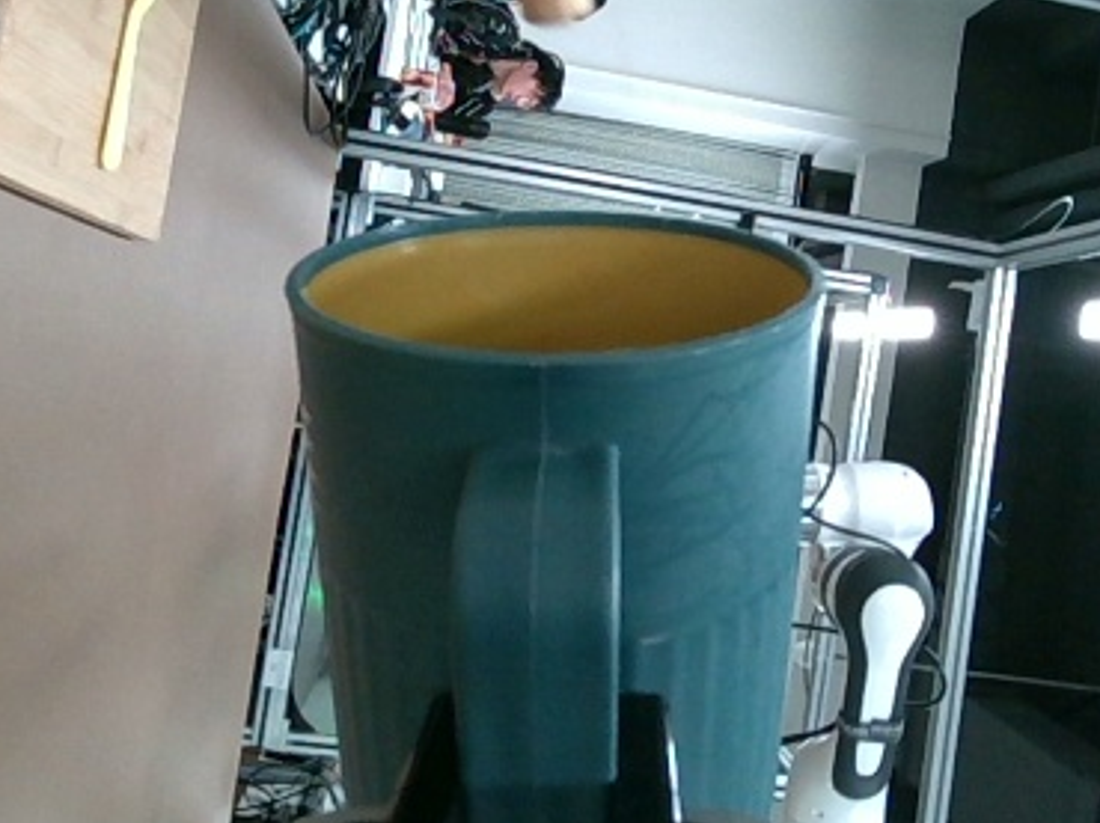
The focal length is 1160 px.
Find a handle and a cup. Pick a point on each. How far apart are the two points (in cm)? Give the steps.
Handle: pixel (539, 548), depth ≈ 12.3 cm
Cup: pixel (560, 405), depth ≈ 13.5 cm
Difference across the image ≈ 1.4 cm
Depth difference = 13.5 − 12.3 = 1.2 cm
Straight-line distance = √(difference across the image² + depth difference²) = √(1.4² + 1.2²) = 1.8 cm
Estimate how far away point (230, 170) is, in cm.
116.5
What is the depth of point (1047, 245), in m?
1.87
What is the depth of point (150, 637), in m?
1.13
